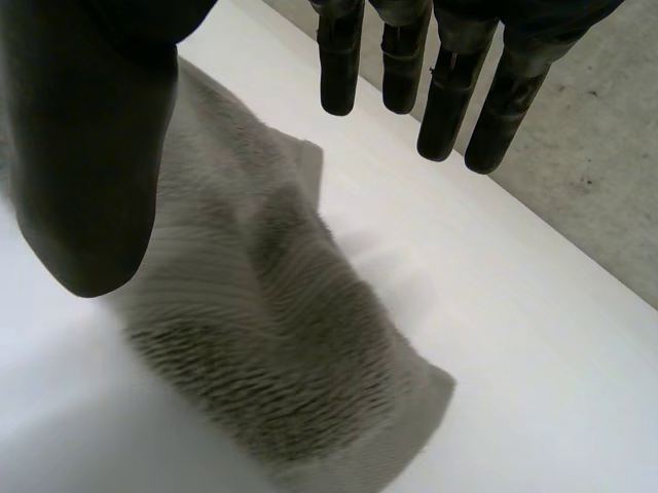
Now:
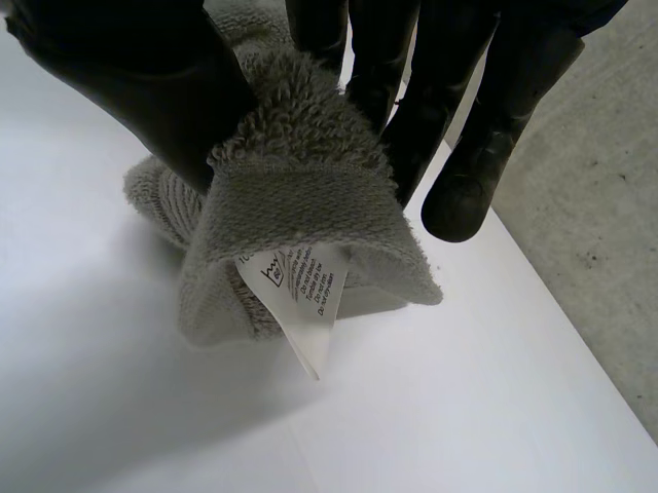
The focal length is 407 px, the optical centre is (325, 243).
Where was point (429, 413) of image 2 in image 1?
[487, 384]
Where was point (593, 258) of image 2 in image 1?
[588, 182]
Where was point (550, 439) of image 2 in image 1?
[613, 374]
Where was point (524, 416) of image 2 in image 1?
[580, 359]
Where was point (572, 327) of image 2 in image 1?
[588, 257]
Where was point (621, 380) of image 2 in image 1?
[653, 296]
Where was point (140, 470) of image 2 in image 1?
out of view
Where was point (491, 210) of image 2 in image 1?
hidden
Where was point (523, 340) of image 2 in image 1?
[550, 282]
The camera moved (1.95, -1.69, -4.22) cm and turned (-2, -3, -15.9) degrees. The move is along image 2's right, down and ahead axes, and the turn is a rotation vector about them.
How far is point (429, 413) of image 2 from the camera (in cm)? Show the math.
In image 1: (487, 384)
Lens distortion: small
Corrected for the turn = (487, 384) rotated by (2, 3, 15.9) degrees = (466, 413)
Disparity in x = 466 - 429 = 37 px
Pixels from centre = 466 - 325 = 141 px
Depth = (focal length · move right - pixels from centre · move ahead) / disparity = (407 · 1.95 - 141 · (-4.22)) / 37 = (793.65 - (-595.02)) / 37 = 1388.67 / 37 = 37.5 cm
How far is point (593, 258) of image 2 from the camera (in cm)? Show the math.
In image 1: (588, 182)
Lens distortion: small
Corrected for the turn = (588, 182) rotated by (2, 3, 15.9) degrees = (629, 246)
Disparity in x = 629 - 593 = 36 px
Pixels from centre = 629 - 325 = 304 px
Depth = (focal length · move right - pixels from centre · move ahead) / disparity = (407 · 1.95 - 304 · (-4.22)) / 36 = (793.65 - (-1282.88)) / 36 = 2076.53 / 36 = 57.7 cm
